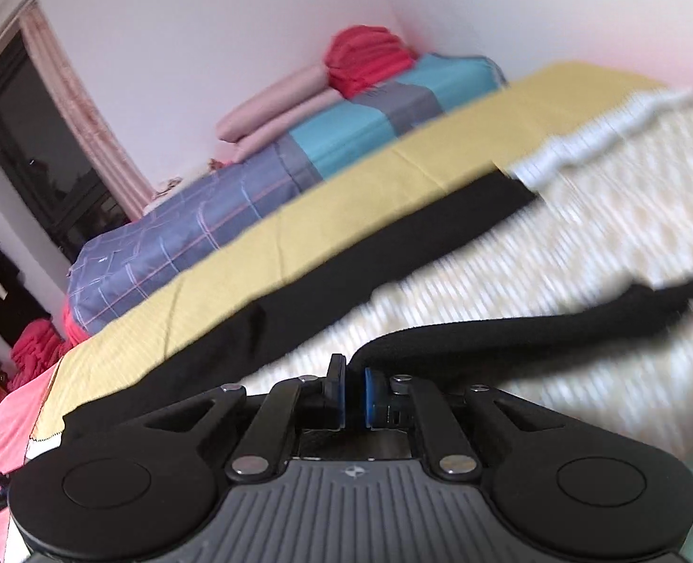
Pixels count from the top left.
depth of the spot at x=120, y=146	1.39 meters
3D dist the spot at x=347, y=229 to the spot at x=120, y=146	1.59 meters
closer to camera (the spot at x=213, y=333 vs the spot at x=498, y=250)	The spot at x=498, y=250
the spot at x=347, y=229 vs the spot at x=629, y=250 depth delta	0.24 meters
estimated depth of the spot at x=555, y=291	0.21 meters
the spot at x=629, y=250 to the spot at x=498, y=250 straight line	0.11 meters
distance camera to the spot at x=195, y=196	1.22 meters
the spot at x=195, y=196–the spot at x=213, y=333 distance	0.98 meters
